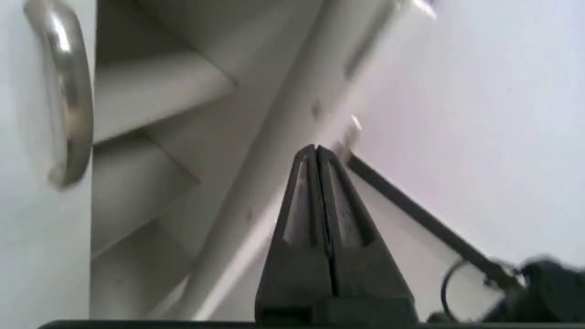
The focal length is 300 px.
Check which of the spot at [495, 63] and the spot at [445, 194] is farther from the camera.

The spot at [445, 194].

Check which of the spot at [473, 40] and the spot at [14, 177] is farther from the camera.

The spot at [473, 40].

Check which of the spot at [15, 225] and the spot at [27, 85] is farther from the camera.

The spot at [15, 225].

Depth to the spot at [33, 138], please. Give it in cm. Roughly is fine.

14 centimetres.

